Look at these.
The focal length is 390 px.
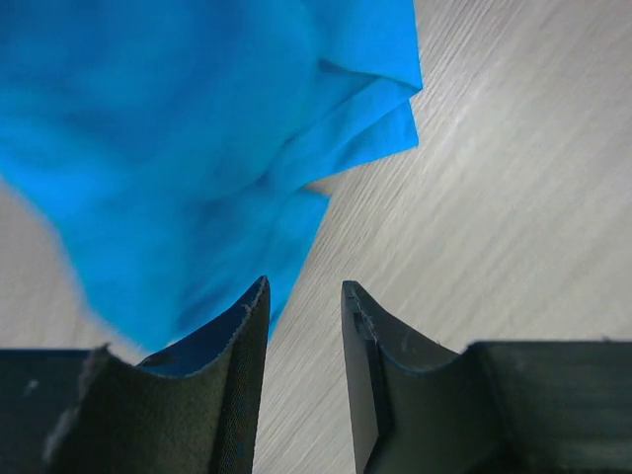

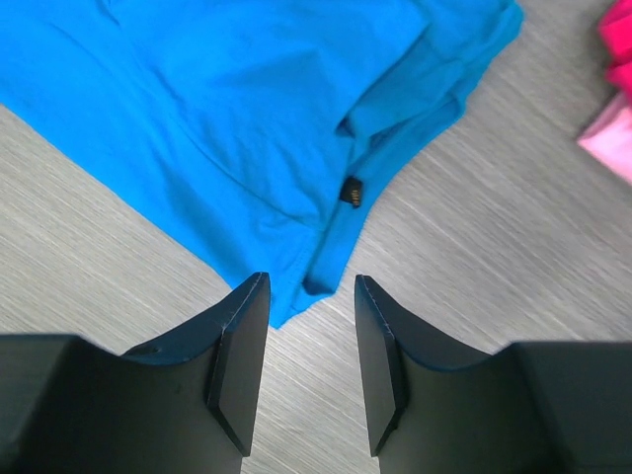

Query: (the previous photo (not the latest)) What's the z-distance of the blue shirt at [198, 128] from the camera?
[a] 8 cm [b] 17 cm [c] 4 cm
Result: b
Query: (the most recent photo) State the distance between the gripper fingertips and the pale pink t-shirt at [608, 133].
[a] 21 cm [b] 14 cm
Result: a
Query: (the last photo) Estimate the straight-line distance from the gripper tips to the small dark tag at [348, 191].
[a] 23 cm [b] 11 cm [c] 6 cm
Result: b
